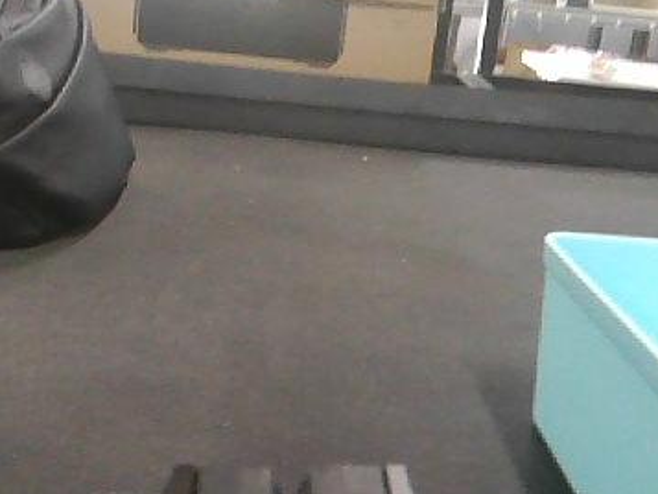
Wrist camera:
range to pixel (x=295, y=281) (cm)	64.9
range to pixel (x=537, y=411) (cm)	47.7
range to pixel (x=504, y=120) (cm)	110.6
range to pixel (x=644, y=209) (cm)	94.7
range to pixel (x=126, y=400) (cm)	46.3
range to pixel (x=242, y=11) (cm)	106.8
